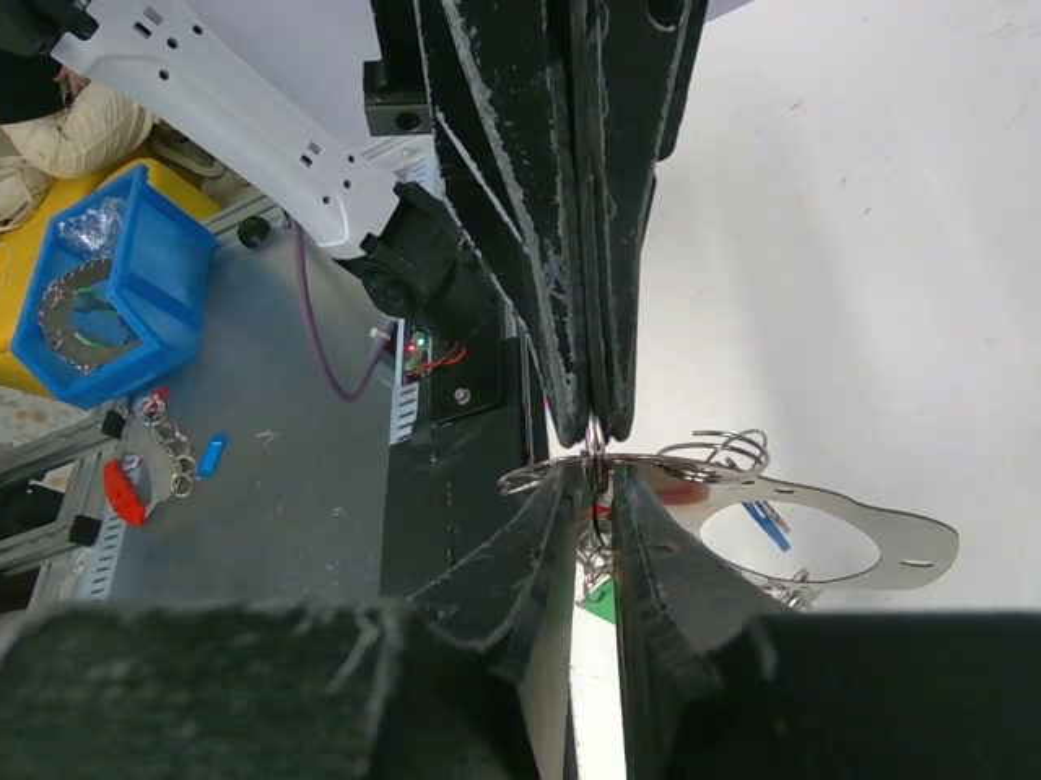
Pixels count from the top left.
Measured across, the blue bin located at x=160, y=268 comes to 0.25 m.
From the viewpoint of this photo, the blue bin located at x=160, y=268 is 0.78 m away.
